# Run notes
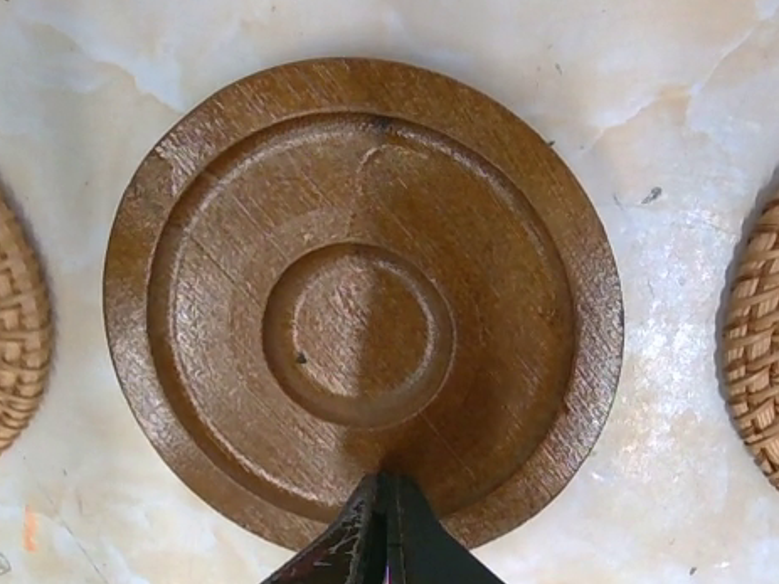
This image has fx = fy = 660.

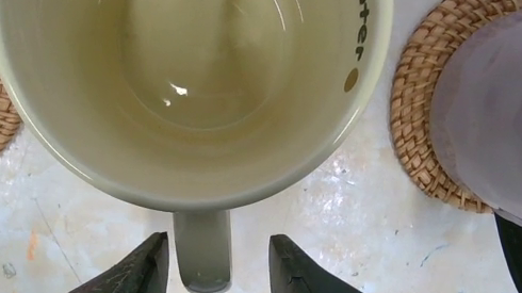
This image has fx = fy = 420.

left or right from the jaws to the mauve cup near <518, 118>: Right.
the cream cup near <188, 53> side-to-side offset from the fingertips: Left by 0.5 inches.
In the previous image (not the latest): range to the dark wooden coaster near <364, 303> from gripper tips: 1.6 inches.
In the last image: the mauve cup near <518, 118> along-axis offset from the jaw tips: 0.6 inches.
